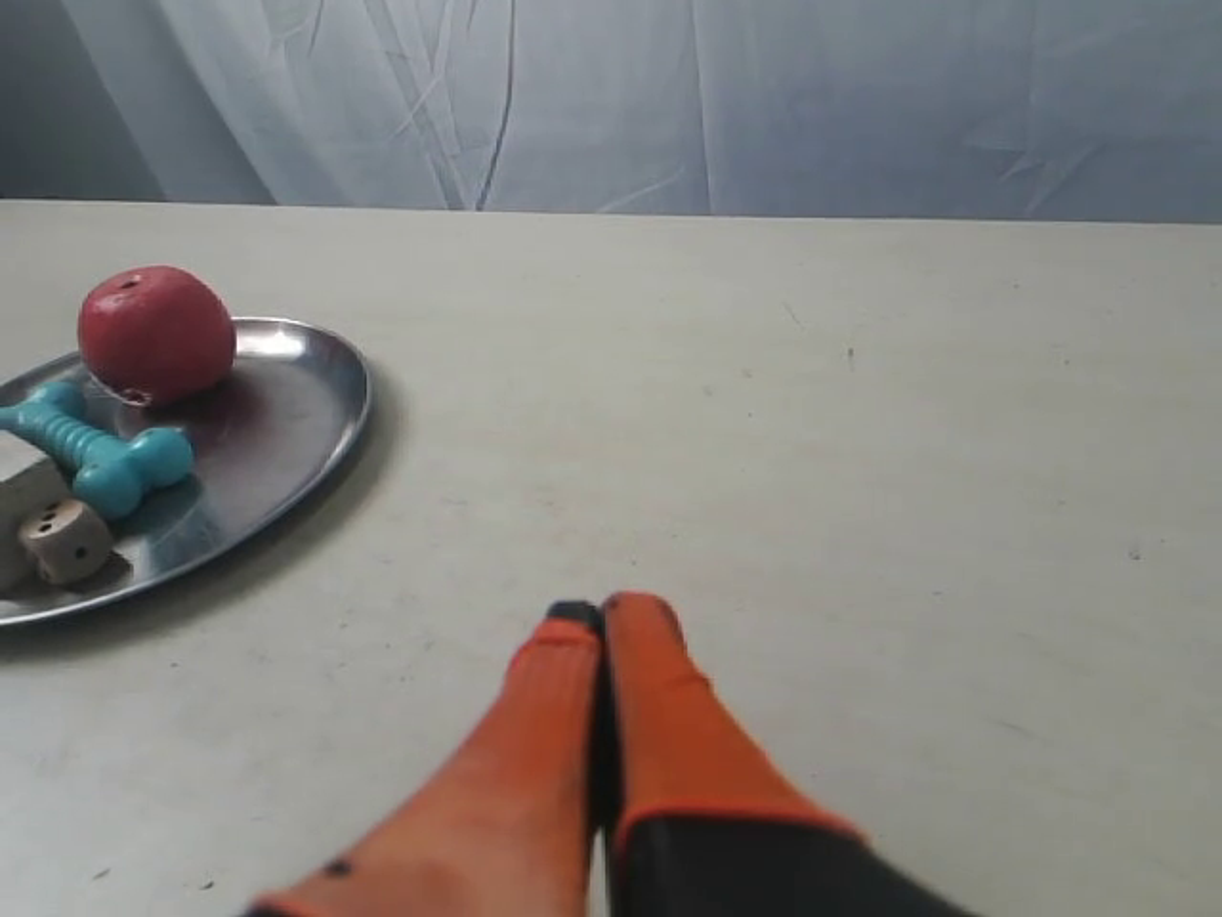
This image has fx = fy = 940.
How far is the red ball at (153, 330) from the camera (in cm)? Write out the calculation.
True span: about 7.9 cm
Edge pixels: (129, 269), (181, 399)
Apparent span = sqrt((181 - 129)^2 + (399 - 269)^2) = 140 px
Distance from the camera = focal length * true span / apparent span = 940 * 7.9 / 140 = 53.0 cm
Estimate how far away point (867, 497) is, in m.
0.425
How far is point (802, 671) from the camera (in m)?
0.351
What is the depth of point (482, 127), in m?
0.885
